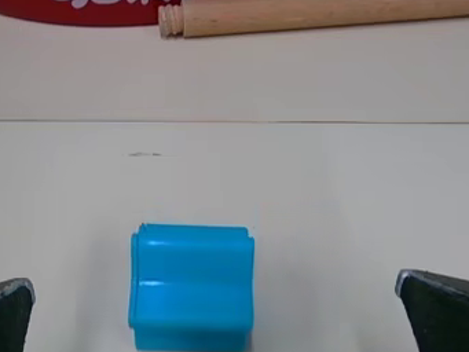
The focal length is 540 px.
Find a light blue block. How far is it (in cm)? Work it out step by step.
Pixel: (191, 286)
Edge pixels: (129, 286), (254, 290)
Span in the image = √((254 − 129)² + (290 − 286)²) = 125 px
Actual span ≈ 2.9 cm
Depth = focal length × actual span / span in the image = 540 × 2.9 / 125 = 12.5 cm
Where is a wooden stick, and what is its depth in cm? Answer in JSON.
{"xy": [370, 3], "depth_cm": 23.8}
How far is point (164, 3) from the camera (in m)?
0.250
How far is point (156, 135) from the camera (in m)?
0.200
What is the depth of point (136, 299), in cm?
12.4
